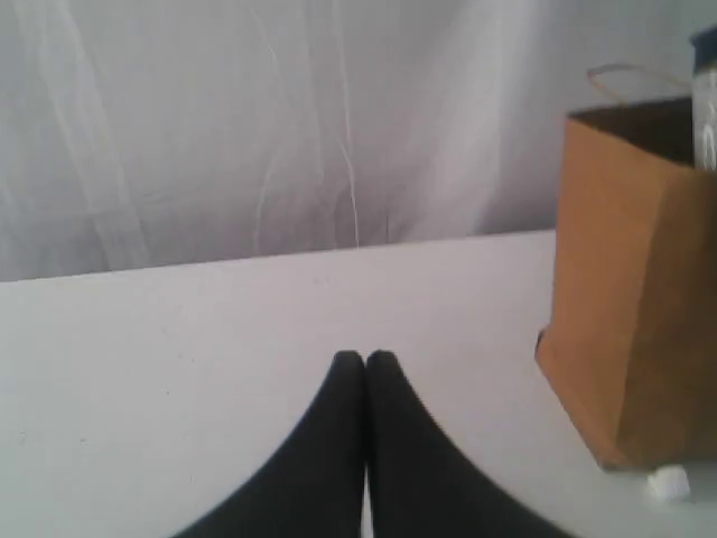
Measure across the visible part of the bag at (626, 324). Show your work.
Actual span ≈ 26.8 cm
Edge pixels: (626, 107), (626, 466)
Span in the image = 466 - 107 = 359 px
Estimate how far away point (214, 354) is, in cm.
58.0
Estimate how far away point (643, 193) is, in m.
0.33
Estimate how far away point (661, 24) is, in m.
0.72
